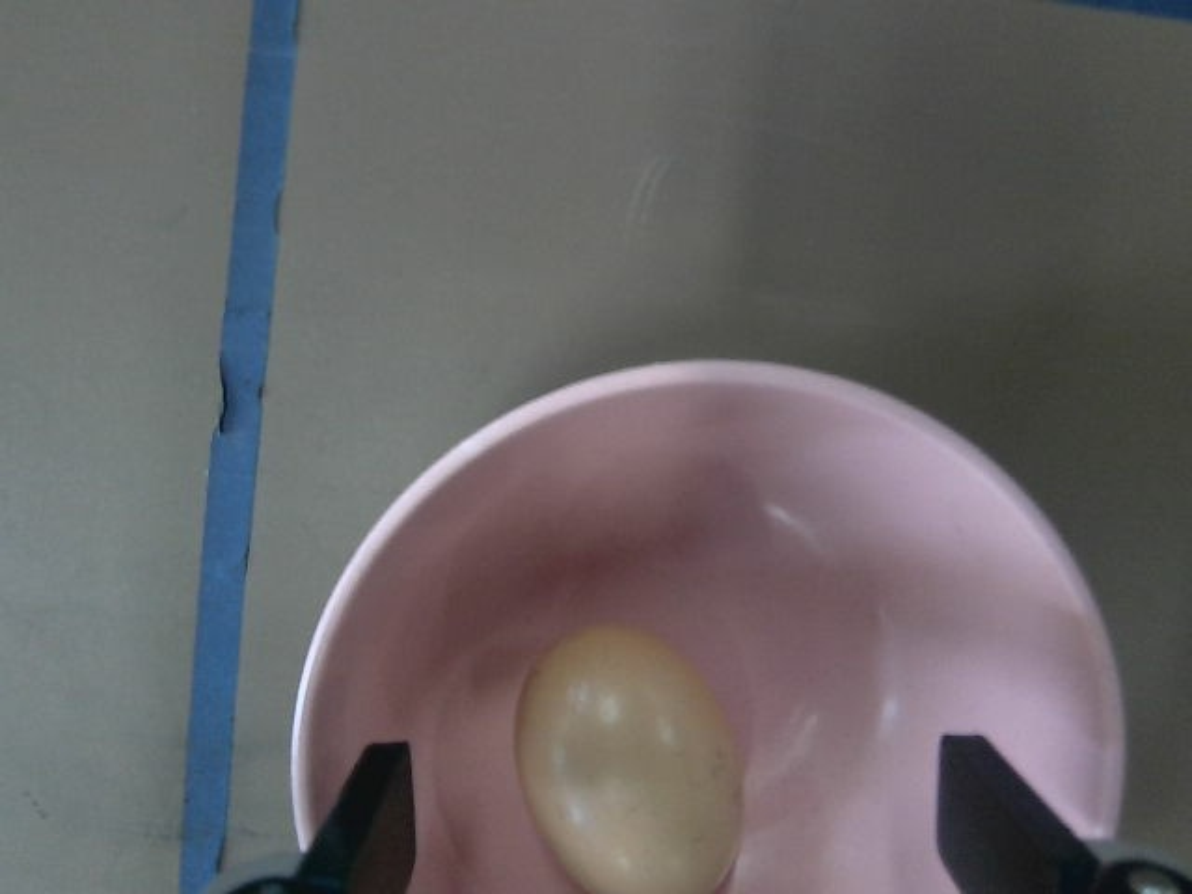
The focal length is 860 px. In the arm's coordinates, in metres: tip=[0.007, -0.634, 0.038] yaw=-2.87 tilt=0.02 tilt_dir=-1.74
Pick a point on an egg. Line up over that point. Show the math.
Egg: at (626, 749)
Spot straight below the gripper: (665, 746)
Error right in the image ≈ -0.007 m
Error up in the image ≈ 0.000 m
Image right, in the arm's axes = (cos(yaw), sin(yaw)) = (cos(-2.87), sin(-2.87)) = (-0.963, -0.268)
Image up, in the arm's axes = (-sin(yaw), cos(yaw)) = (0.268, -0.963)
Move = error right × image right + error up × image up = -0.007 × (-0.963, -0.268) + 0.000 × (0.268, -0.963) = (0.007, 0.002) m
New position = tip + move = (0.007, -0.634) + (0.007, 0.002) = (0.014, -0.632) m
Distance to move = √(0.007² + 0.002²) = 0.007 m
Lined up already (within 0.02 m)? 0.007 < 0.02, so yes
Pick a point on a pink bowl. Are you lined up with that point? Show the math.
Pink bowl: at (870, 596)
Spot straight below the gripper: (665, 746)
Error right in the image ≈ 0.045 m
Error up in the image ≈ 0.025 m
Image right, in the arm's axes = (cos(yaw), sin(yaw)) = (cos(-2.87), sin(-2.87)) = (-0.963, -0.268)
Image up, in the arm's axes = (-sin(yaw), cos(yaw)) = (0.268, -0.963)
Move = error right × image right + error up × image up = 0.045 × (-0.963, -0.268) + 0.025 × (0.268, -0.963) = (-0.037, -0.036) m
New position = tip + move = (0.007, -0.634) + (-0.037, -0.036) = (-0.030, -0.670) m
Distance to move = √((-0.037)² + (-0.036)²) = 0.052 m
Lined up (within 0.02 m)? 0.052 ≥ 0.02, so no
